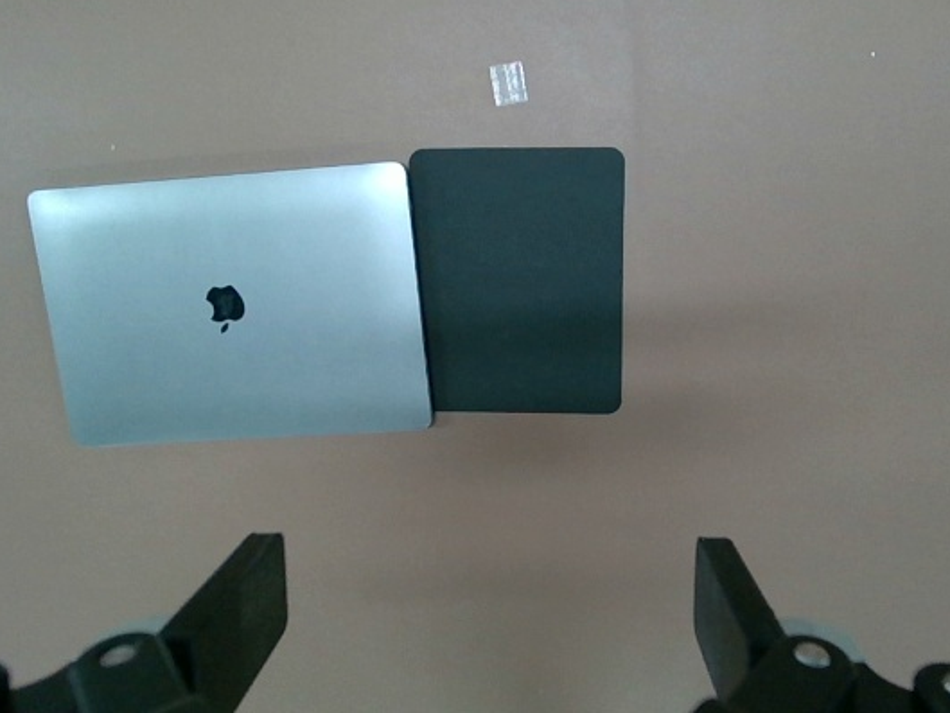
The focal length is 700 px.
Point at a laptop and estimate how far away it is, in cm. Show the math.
Location: (236, 304)
Endpoints: (50, 323), (417, 294)
Apparent span = √((417 − 50)² + (323 − 294)²) = 368 px
Physical span ≈ 29.9 cm
Distance from the camera = focal length × physical span / apparent span = 700 × 29.9 / 368 = 56.9 cm
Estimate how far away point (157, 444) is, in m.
0.574
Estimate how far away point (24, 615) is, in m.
0.610
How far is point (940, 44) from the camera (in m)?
0.492
